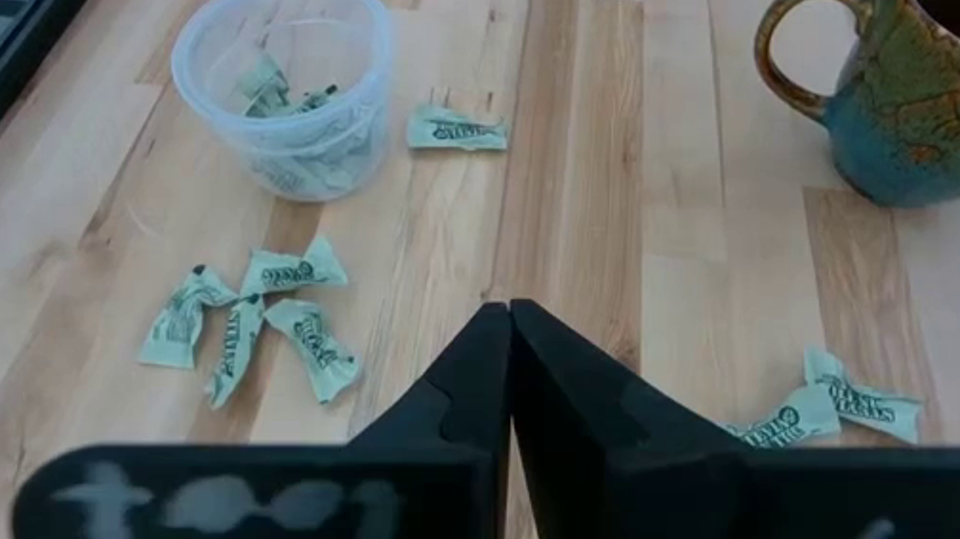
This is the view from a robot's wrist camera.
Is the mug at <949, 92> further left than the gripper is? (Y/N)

N

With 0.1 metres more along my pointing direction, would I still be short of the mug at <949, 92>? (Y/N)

Y

